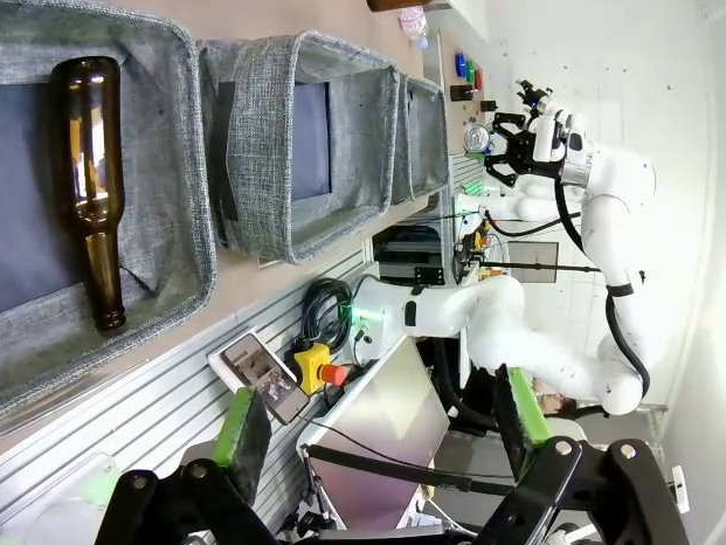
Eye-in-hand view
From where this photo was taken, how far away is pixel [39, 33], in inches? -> I'd say 7.7 in.
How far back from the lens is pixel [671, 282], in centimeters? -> It's about 289.3 cm away.
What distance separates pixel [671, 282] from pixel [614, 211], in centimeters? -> Somewhere around 313.1 cm.
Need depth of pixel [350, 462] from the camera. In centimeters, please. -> 63.4 cm or so.
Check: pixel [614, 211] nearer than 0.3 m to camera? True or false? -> False
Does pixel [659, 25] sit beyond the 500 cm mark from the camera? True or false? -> False
